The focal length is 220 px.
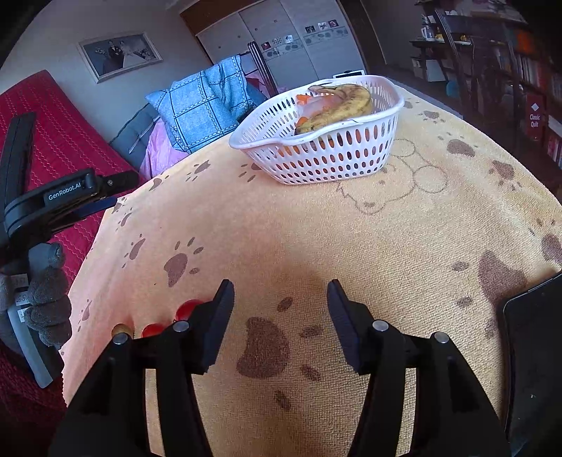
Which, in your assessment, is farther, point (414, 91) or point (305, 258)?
point (414, 91)

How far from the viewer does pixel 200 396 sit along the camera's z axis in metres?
0.116

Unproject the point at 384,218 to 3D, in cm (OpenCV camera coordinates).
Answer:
(8.3, -0.9, 15.4)

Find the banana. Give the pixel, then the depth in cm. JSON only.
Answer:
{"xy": [344, 105], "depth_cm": 17.3}

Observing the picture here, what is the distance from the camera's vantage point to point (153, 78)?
164.7cm

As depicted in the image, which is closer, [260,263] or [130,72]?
[260,263]

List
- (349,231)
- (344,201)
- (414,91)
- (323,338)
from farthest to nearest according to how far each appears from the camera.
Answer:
(414,91), (344,201), (349,231), (323,338)

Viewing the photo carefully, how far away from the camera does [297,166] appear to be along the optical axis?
0.593 ft

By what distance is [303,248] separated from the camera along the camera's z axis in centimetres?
16.9

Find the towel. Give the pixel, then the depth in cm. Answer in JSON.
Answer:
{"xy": [351, 229], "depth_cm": 16.2}

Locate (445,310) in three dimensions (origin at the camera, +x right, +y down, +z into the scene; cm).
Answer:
(9.8, 4.6, 9.2)

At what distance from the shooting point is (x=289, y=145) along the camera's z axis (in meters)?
0.137

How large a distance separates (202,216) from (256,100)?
2.257 feet

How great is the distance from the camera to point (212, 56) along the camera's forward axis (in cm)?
269.4

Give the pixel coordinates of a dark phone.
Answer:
(534, 355)

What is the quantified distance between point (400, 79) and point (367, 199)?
3.695 metres

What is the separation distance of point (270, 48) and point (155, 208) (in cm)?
365.3

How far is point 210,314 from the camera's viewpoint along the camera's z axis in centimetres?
8.8

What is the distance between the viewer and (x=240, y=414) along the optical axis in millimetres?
99

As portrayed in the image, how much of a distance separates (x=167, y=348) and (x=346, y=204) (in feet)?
0.551
